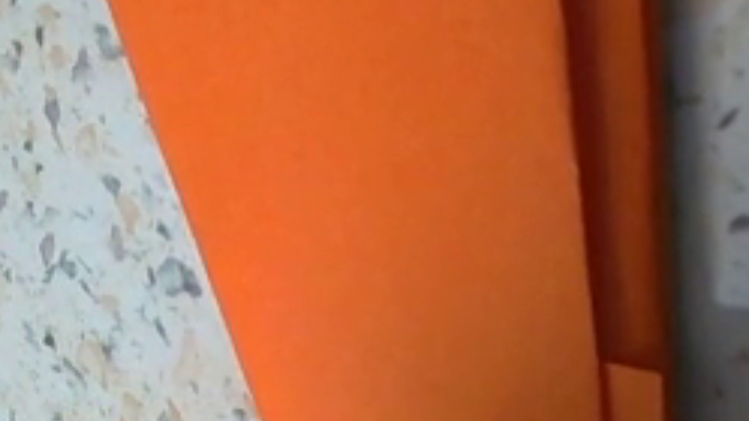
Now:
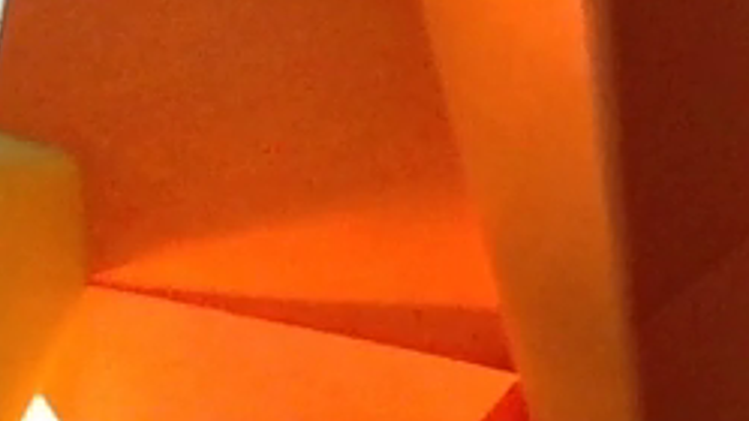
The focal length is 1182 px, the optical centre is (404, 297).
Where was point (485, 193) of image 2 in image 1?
moved
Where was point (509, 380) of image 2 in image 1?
moved
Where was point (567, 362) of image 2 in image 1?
moved
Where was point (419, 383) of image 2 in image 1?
moved
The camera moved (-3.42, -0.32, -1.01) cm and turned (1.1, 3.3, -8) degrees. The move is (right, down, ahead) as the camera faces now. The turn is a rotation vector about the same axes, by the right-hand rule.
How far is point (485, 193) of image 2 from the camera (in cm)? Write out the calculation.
Same point in image 1: it moved, so can't triangulate
Depth ≈ 10.1 cm
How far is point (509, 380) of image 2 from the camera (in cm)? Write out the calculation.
Same point in image 1: it moved, so can't triangulate
Depth ≈ 10.5 cm
